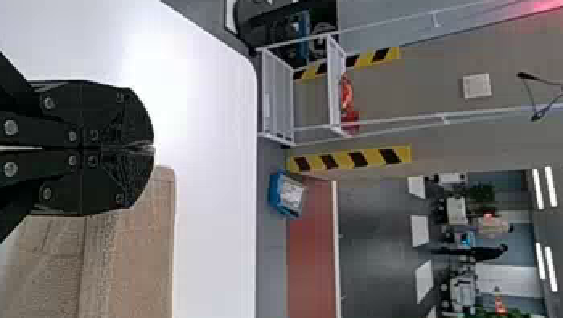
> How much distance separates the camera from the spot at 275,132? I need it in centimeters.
210.5 cm
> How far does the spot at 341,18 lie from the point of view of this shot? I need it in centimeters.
237.7 cm
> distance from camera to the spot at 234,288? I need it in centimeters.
50.7 cm
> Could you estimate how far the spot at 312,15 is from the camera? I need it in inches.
99.3 in
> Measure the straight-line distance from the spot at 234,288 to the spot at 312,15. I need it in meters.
2.387 m
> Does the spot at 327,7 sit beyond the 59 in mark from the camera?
yes
